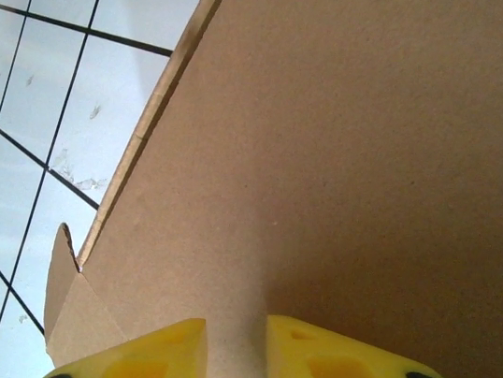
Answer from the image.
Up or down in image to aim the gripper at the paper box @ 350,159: Up.
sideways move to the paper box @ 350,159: 0.026 m right.
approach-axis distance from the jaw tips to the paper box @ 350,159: 0.014 m.
